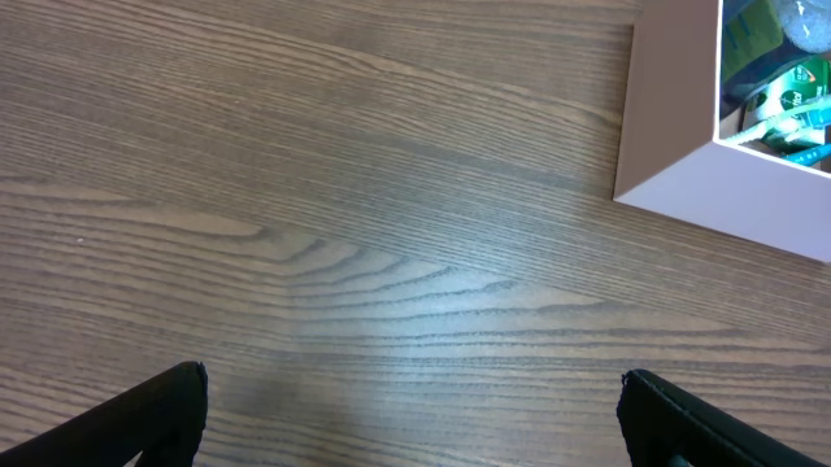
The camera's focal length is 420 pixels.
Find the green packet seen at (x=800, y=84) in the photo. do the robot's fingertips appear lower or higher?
In the photo, the robot's fingertips appear lower than the green packet seen at (x=800, y=84).
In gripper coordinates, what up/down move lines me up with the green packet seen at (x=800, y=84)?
It's 0.031 m up in the gripper's frame.
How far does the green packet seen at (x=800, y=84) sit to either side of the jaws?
0.323 m to the right, more or less.
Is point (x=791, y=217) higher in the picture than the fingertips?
Yes.
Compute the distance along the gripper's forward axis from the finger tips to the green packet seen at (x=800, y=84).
About 0.302 m.
